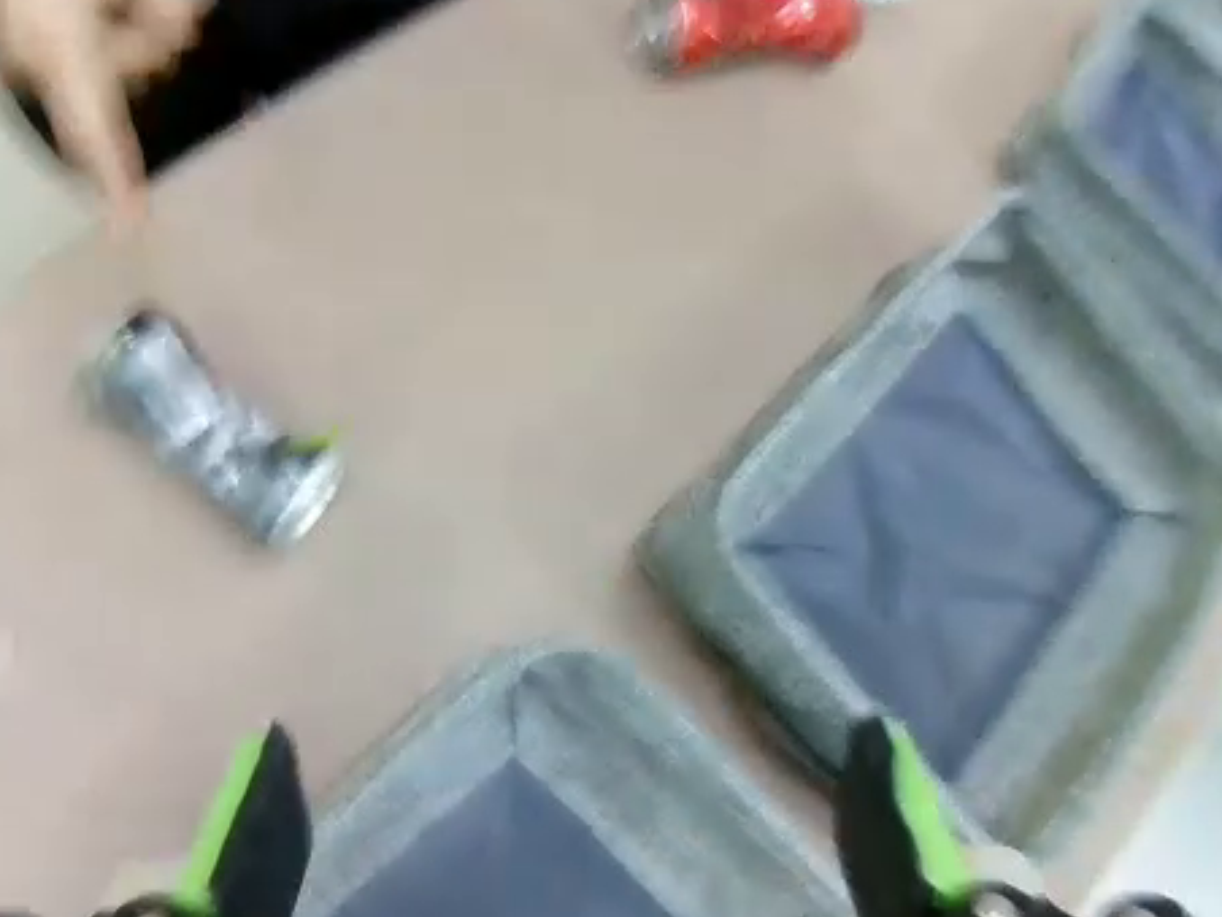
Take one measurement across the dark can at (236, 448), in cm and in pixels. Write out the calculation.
True span ≈ 11.2 cm
Opposite edges: (109, 346), (319, 516)
Apparent span = √((319 - 109)² + (516 - 346)²) = 270 px
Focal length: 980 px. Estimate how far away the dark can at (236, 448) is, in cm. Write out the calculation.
Depth = focal length × true span / apparent span = 980 × 11.2 / 270 = 40.7 cm
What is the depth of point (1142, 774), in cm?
45.2
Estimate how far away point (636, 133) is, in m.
0.502
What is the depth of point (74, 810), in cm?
36.6
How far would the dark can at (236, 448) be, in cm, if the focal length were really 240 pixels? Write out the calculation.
Depth = focal length × true span / apparent span = 240 × 11.2 / 270 = 10.0 cm
